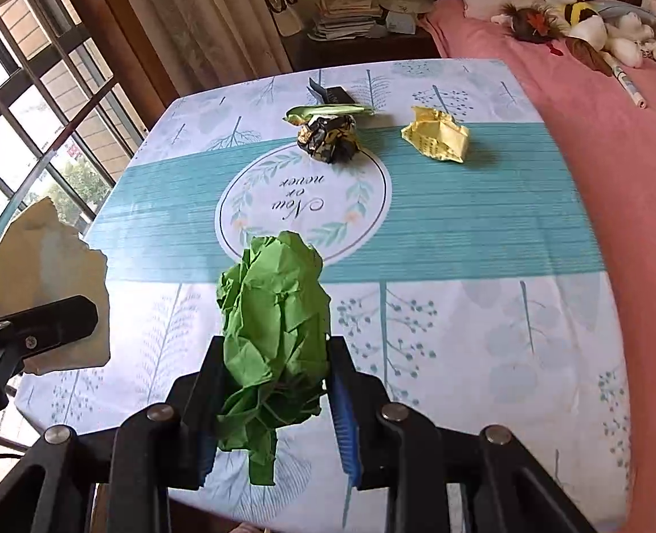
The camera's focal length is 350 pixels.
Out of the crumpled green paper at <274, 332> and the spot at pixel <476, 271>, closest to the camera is the crumpled green paper at <274, 332>.
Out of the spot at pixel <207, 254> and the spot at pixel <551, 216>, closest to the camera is the spot at pixel <551, 216>.
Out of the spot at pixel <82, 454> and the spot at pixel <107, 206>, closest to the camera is the spot at pixel <82, 454>.
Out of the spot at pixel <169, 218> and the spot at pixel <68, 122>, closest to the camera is the spot at pixel <169, 218>.
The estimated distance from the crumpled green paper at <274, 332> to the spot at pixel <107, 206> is 20 inches.
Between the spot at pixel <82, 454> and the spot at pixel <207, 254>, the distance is 13 inches.
